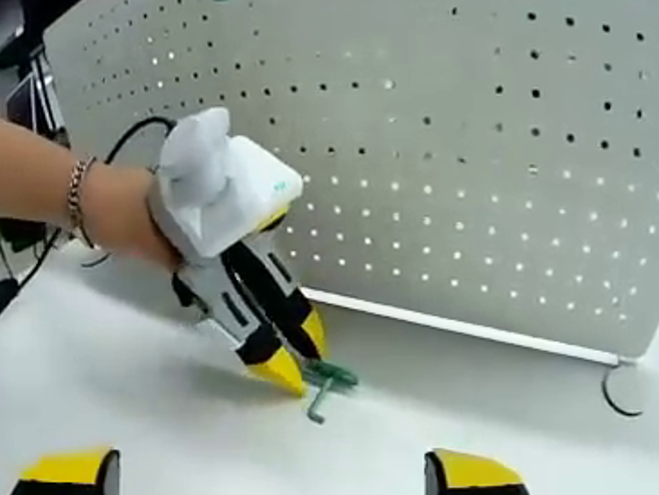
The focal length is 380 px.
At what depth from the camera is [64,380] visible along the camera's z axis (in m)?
0.29

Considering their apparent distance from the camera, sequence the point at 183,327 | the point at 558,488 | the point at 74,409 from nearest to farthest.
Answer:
the point at 558,488 < the point at 74,409 < the point at 183,327

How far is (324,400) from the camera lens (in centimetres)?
27.3

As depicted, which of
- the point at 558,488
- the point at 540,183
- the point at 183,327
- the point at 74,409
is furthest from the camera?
the point at 183,327

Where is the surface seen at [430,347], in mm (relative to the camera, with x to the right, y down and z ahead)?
(89, 84, 313)

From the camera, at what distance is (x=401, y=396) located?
27.0 centimetres

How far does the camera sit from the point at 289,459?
0.746 ft

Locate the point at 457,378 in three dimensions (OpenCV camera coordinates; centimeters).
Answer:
(10.5, 10.1, 28.0)

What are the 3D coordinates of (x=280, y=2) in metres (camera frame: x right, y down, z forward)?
(-0.029, -0.190, 0.250)

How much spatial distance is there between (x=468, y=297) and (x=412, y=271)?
0.175 ft

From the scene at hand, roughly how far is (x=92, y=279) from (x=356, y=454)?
17.32 inches

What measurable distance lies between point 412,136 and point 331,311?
184mm

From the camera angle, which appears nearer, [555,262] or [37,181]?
[37,181]

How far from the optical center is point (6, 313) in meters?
0.40

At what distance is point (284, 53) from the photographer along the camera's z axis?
0.896ft

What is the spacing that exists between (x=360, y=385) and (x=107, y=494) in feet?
0.76

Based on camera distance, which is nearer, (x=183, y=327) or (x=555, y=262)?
(x=555, y=262)

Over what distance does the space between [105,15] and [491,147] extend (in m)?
0.41

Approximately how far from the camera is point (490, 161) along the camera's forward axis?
249 mm

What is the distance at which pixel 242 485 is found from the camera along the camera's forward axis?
0.687 ft

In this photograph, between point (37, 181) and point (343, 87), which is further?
point (343, 87)

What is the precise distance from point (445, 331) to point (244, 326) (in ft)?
0.60

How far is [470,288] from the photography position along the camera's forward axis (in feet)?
0.99
